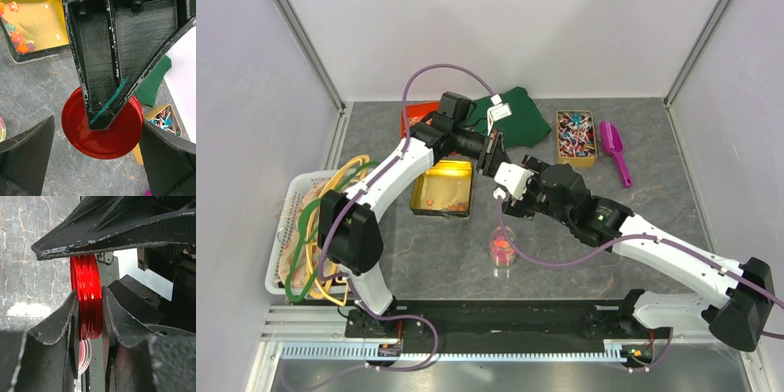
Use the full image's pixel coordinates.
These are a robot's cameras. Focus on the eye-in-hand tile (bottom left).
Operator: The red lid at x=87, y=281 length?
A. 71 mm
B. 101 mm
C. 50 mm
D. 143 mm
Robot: C
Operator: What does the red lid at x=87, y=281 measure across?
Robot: 13 mm
